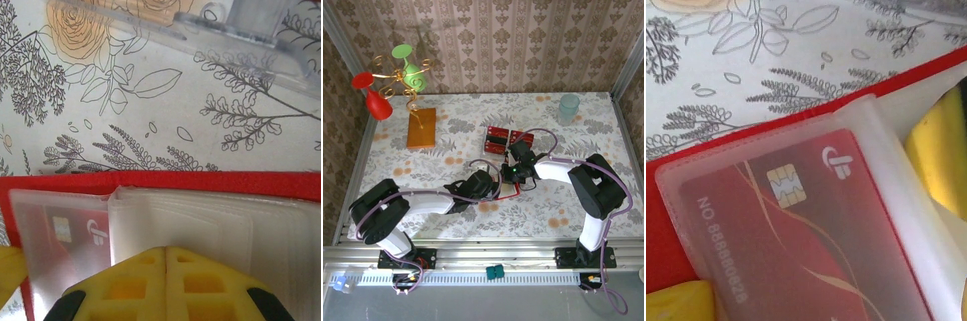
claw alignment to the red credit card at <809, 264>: Left: 0.008 m and up: 0.001 m.
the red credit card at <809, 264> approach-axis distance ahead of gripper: 0.011 m.
